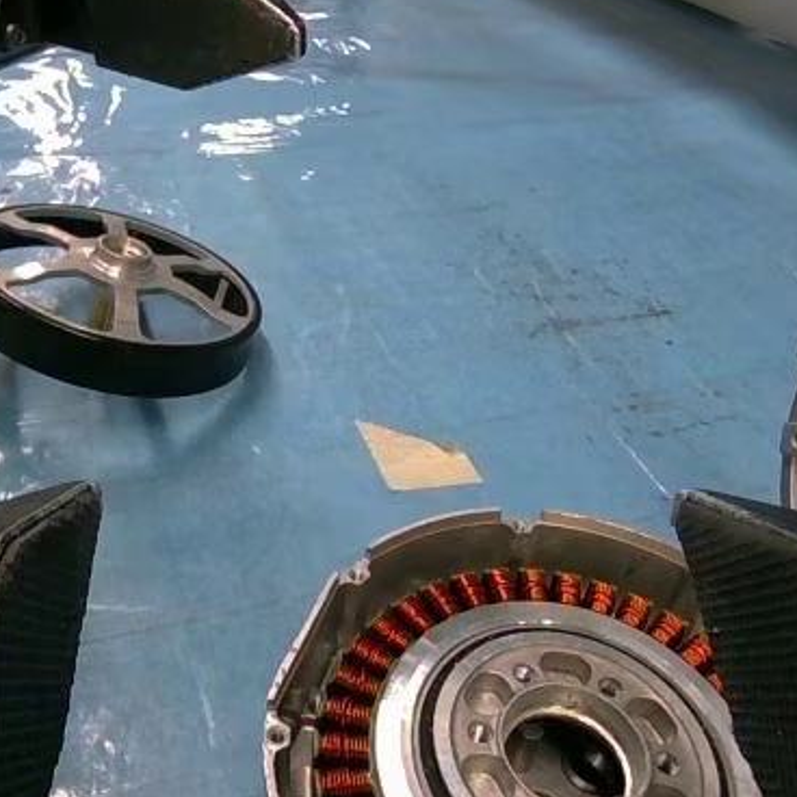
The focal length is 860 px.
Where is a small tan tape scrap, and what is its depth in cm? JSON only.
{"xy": [414, 455], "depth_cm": 22.6}
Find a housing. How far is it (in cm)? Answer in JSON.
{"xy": [540, 750], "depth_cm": 14.1}
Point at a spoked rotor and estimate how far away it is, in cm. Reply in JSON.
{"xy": [111, 297], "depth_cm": 22.7}
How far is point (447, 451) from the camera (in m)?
0.23
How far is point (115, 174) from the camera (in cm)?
34.9
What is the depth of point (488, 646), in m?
0.14
